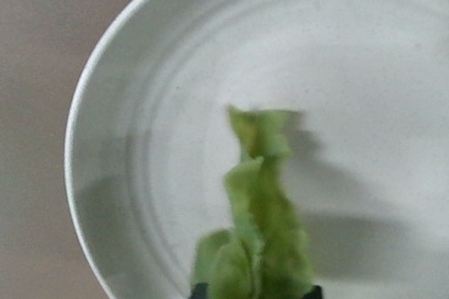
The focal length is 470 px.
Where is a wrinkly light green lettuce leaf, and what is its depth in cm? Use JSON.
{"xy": [254, 267], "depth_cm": 14.1}
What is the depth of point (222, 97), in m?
0.17
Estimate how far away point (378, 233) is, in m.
0.18
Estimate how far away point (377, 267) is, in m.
0.19
